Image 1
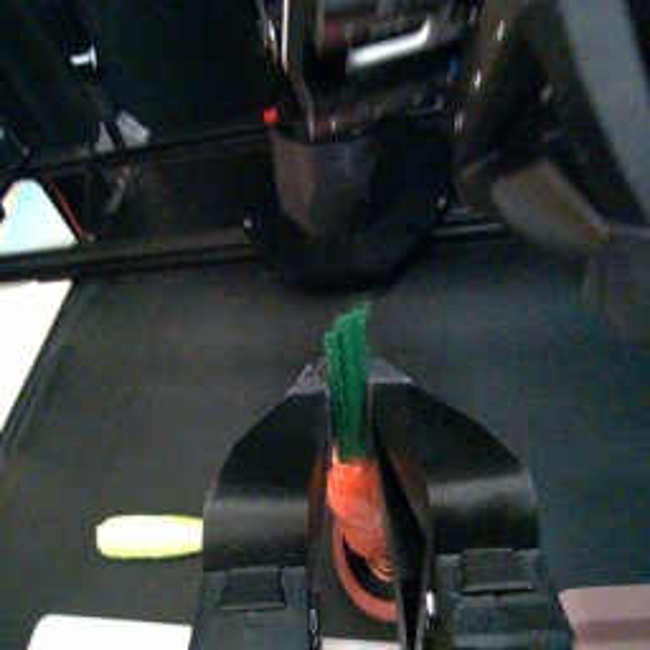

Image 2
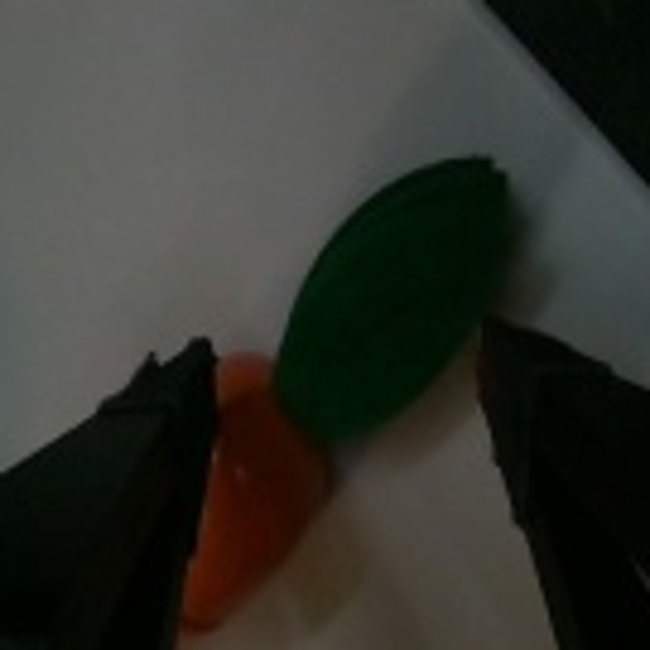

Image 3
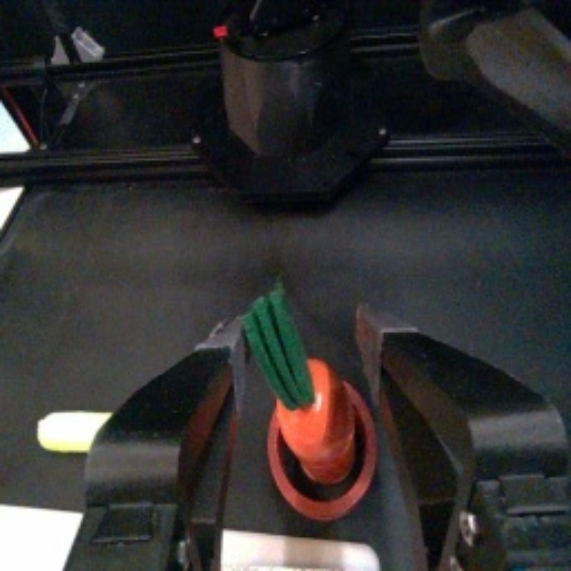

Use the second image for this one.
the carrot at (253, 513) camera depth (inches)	6.2
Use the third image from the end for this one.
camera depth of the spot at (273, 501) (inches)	2.8
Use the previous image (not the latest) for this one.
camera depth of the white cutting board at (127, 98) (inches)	7.8
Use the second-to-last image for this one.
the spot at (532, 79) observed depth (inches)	6.0
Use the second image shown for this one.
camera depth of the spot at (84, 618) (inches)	3.2
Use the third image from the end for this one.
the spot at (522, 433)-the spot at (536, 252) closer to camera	spot at (522, 433)
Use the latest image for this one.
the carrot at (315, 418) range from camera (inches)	6.4
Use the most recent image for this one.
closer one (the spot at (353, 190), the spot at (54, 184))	spot at (353, 190)
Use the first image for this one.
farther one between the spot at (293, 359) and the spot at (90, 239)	spot at (90, 239)
